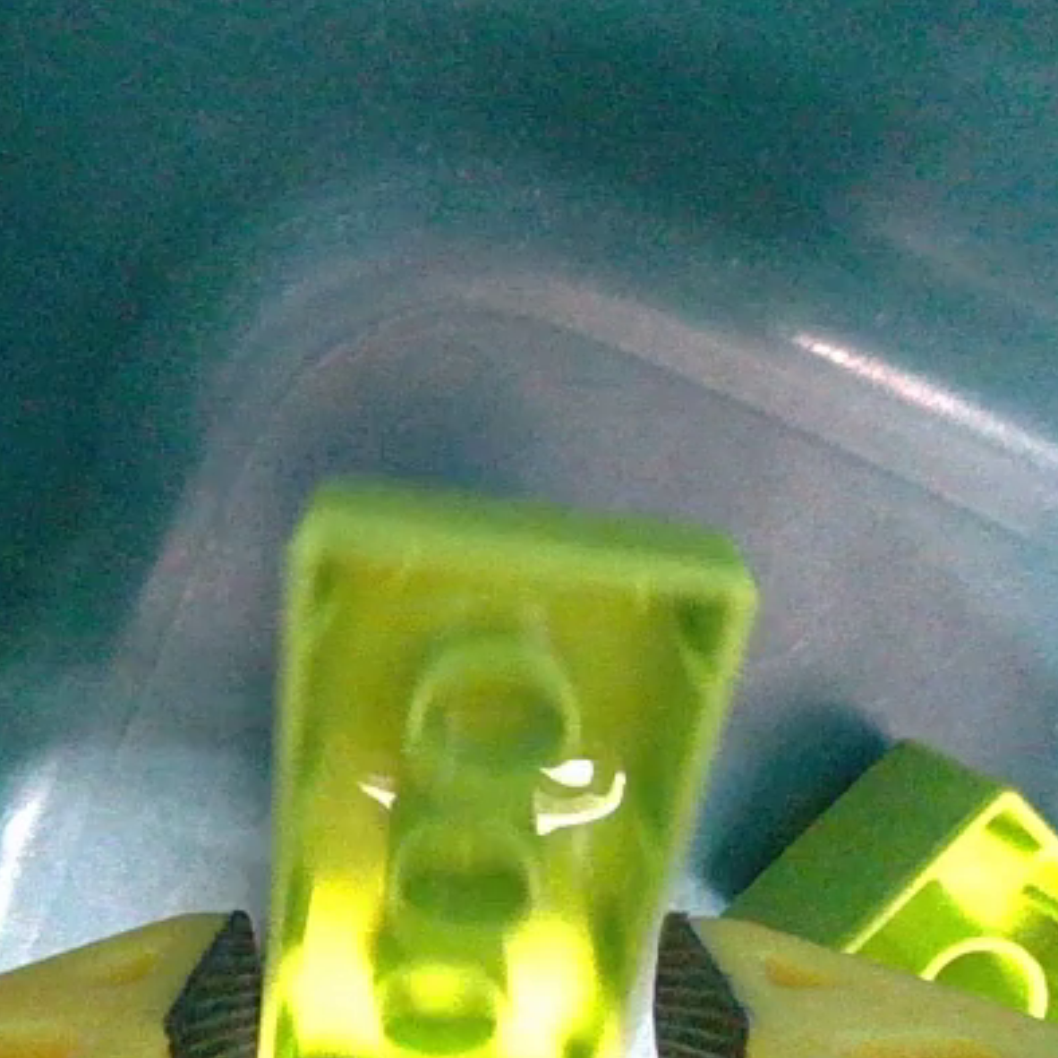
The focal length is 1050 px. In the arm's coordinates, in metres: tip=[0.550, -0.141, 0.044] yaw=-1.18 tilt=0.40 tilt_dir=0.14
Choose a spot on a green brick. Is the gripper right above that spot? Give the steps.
Green brick: at (484, 857)
Where the gripper would land: (457, 970)
Gap right in the picture ≈ 0.002 m
Gap up in the picture ≈ 0.012 m
Picture right, in the arm's axes = (cos(yaw), sin(yaw)) = (cos(-1.18), sin(-1.18)) = (0.381, -0.925)
Picture up, in the arm's axes = (-sin(yaw), cos(yaw)) = (0.925, 0.381)
Move = gap right × picture right + gap up × picture up = 0.002 × (0.381, -0.925) + 0.012 × (0.925, 0.381) = (0.012, 0.003) m
New position = tip + move = (0.550, -0.141) + (0.012, 0.003) = (0.562, -0.138) m
Length of the move = √(0.012² + 0.003²) = 0.012 m
Lined up (within 0.02 m)? 0.012 < 0.02, so yes
